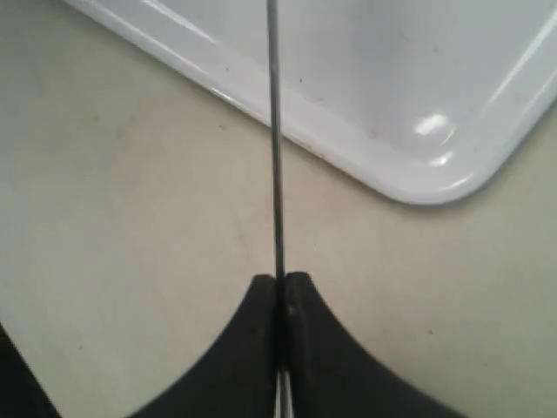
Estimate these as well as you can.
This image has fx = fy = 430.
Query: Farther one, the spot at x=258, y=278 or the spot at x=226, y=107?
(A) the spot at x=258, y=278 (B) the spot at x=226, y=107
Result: (B) the spot at x=226, y=107
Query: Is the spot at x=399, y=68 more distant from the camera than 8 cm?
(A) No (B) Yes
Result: (B) Yes
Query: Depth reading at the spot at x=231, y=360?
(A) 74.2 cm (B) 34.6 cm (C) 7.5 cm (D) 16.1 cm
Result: (C) 7.5 cm
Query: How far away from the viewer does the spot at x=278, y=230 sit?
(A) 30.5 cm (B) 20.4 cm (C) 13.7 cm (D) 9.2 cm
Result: (B) 20.4 cm
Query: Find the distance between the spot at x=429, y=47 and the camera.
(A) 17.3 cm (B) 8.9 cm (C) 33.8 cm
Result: (A) 17.3 cm
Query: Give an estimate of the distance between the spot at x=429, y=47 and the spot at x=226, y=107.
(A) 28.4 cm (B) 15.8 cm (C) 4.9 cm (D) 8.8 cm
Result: (D) 8.8 cm
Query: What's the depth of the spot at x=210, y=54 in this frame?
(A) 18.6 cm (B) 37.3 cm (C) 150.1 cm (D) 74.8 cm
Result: (A) 18.6 cm
